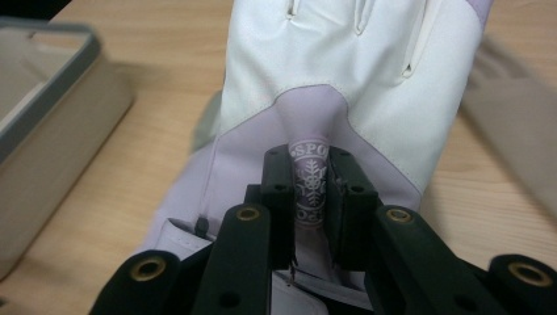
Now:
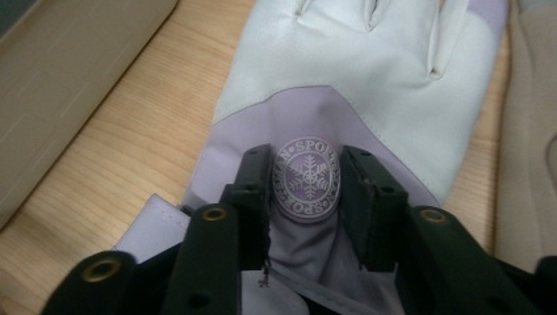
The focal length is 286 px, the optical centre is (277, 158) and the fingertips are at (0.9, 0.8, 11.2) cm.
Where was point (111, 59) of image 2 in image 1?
[89, 143]
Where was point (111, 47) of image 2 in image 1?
[89, 136]
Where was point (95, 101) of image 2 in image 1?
[76, 174]
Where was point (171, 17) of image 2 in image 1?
[129, 112]
